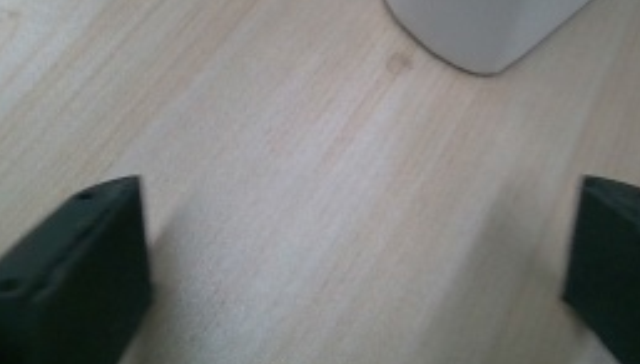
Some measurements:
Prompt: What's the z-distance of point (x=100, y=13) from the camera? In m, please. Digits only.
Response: 0.130

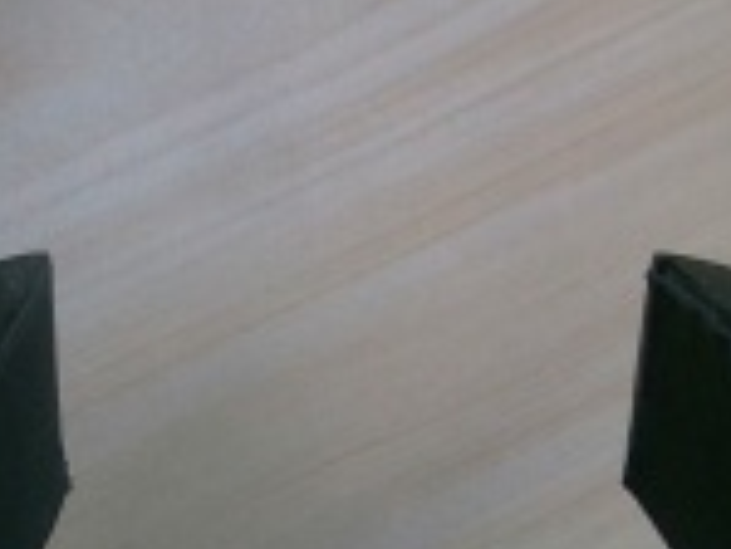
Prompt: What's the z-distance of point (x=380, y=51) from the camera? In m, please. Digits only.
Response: 0.186

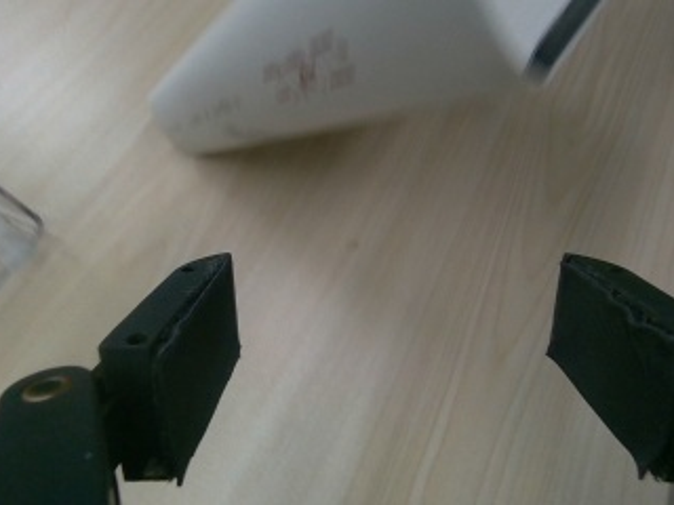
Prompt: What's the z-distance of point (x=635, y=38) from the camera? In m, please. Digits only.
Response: 0.259

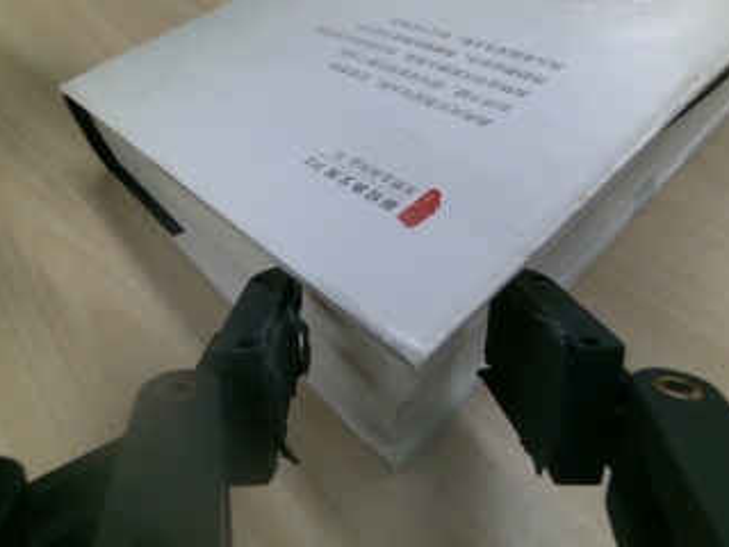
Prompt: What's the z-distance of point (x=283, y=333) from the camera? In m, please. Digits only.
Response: 0.079

